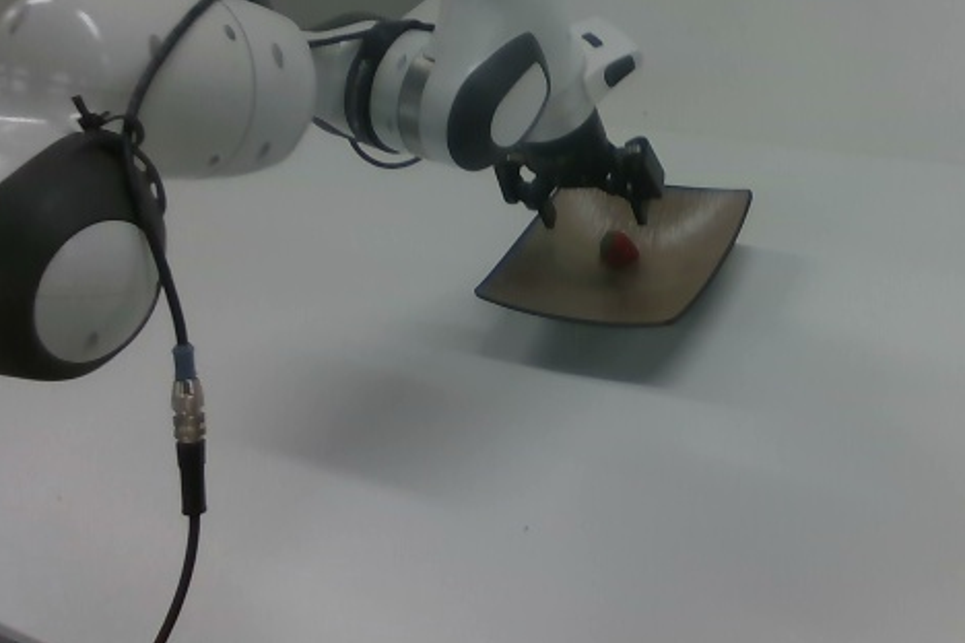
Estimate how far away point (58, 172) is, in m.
0.570
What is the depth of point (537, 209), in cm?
117.5
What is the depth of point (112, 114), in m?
0.628
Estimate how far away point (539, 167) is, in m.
1.083
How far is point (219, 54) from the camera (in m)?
0.677
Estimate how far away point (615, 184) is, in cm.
112.4
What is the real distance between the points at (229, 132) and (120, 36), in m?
0.084
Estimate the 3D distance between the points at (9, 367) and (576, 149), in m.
0.565
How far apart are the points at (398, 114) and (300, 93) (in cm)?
18.9
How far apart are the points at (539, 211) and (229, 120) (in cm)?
51.4
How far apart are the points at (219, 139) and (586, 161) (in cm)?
43.6
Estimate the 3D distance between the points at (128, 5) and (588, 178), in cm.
52.3
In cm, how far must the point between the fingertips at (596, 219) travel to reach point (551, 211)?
4.4
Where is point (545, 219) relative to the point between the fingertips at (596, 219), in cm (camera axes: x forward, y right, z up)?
-0.7, -4.9, 0.0
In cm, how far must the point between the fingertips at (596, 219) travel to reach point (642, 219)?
5.1
